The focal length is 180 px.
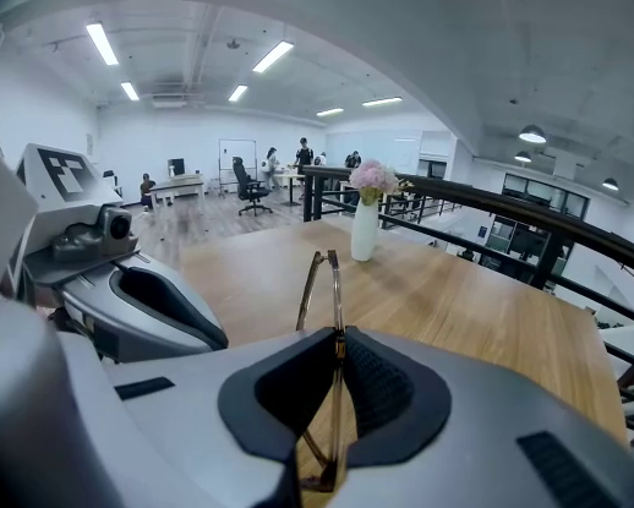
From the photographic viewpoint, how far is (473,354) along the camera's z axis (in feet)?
0.800

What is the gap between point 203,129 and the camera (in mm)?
4324

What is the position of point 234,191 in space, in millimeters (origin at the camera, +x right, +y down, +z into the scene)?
(-2623, -1900, 5432)

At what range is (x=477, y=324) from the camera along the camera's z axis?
299mm

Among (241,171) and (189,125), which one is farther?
(189,125)

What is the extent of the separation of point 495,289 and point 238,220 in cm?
366.0

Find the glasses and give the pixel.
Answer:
[338,299]

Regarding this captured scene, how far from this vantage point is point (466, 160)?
394.4cm

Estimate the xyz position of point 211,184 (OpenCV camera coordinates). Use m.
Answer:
(-3.235, -2.021, 5.038)

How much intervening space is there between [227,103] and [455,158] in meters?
6.654

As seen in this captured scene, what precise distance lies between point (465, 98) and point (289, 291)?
4.388m

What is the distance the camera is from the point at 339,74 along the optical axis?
3031mm

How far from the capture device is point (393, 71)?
1367mm

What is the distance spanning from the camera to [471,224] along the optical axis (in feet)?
14.943

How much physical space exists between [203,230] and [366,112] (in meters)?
5.266

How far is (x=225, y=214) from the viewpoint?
3683 mm

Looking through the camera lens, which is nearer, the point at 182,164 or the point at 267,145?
the point at 182,164

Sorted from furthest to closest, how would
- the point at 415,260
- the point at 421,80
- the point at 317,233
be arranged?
the point at 421,80 > the point at 317,233 > the point at 415,260
